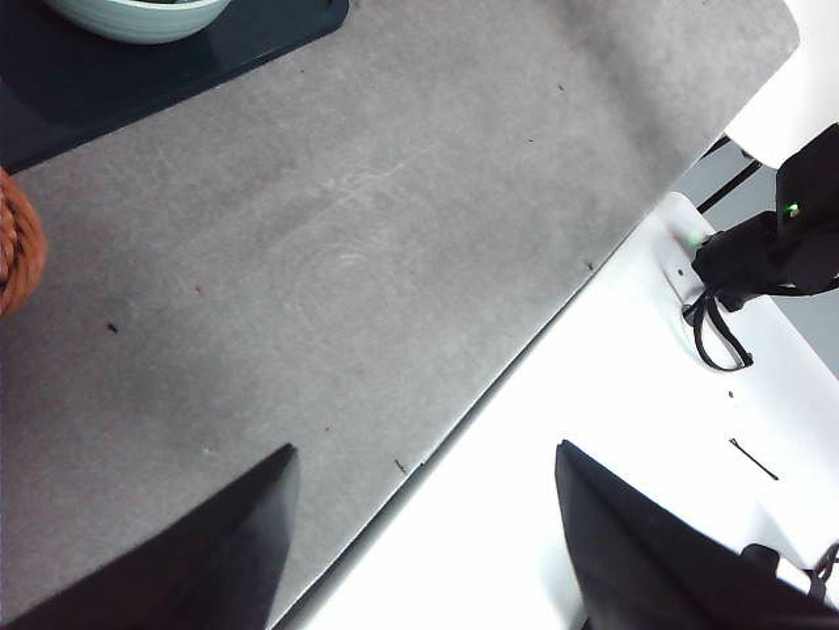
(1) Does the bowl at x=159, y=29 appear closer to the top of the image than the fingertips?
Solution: yes
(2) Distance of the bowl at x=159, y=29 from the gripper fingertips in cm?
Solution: about 29.2 centimetres
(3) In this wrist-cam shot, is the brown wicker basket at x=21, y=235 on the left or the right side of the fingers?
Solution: left
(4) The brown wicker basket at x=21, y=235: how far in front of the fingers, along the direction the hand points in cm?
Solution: about 10.6 centimetres
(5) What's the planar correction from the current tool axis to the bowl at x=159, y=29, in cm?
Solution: 14.0 centimetres left and 10.1 centimetres up
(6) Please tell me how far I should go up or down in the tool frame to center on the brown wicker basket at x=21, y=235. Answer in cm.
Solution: 2.3 centimetres up
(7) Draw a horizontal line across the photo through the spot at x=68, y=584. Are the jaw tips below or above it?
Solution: above
